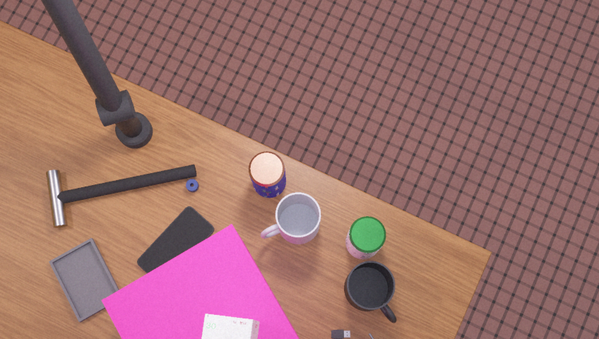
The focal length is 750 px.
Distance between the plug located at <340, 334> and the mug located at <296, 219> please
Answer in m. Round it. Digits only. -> 0.2
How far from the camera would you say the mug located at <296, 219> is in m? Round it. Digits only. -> 1.4
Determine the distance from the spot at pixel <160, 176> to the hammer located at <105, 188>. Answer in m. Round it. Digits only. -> 0.1
